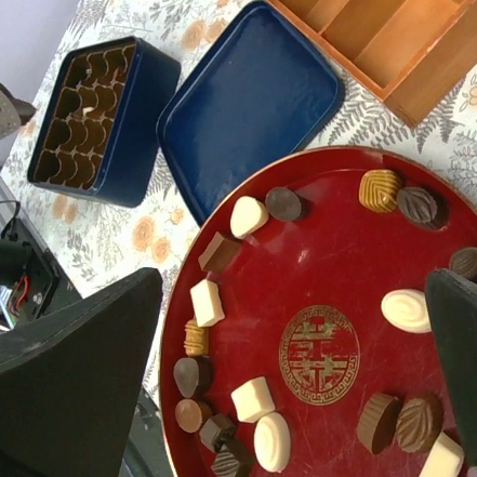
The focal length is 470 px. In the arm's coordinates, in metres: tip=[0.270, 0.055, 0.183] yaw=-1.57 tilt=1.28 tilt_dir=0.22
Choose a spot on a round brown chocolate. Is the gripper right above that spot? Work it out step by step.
Round brown chocolate: at (194, 368)
Spot straight below the gripper: (464, 328)
Gap right in the picture ≈ -0.217 m
Gap up in the picture ≈ -0.020 m
Picture right, in the arm's axes = (cos(yaw), sin(yaw)) = (cos(-1.57), sin(-1.57)) = (0.001, -1.000)
Picture up, in the arm's axes = (-sin(yaw), cos(yaw)) = (1.000, 0.001)
Move = gap right × picture right + gap up × picture up = -0.217 × (0.001, -1.000) + (-0.020) × (1.000, 0.001) = (-0.020, 0.217) m
Target = tip + move = (0.270, 0.055) + (-0.020, 0.217) = (0.250, 0.272) m
Length of the move = √((-0.020)² + 0.217²) = 0.218 m
Lined up (within 0.02 m)? 0.218 ≥ 0.02, so no
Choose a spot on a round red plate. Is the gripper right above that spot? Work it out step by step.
Round red plate: at (312, 274)
Spot straight below the gripper: (464, 328)
Gap right in the picture ≈ -0.110 m
Gap up in the picture ≈ 0.048 m
Picture right, in the arm's axes = (cos(yaw), sin(yaw)) = (cos(-1.57), sin(-1.57)) = (0.001, -1.000)
Picture up, in the arm's axes = (-sin(yaw), cos(yaw)) = (1.000, 0.001)
Move = gap right × picture right + gap up × picture up = -0.110 × (0.001, -1.000) + 0.048 × (1.000, 0.001) = (0.048, 0.110) m
Target = tip + move = (0.270, 0.055) + (0.048, 0.110) = (0.318, 0.165) m
Length of the move = √(0.048² + 0.110²) = 0.120 m
Lined up (within 0.02 m)? 0.120 ≥ 0.02, so no
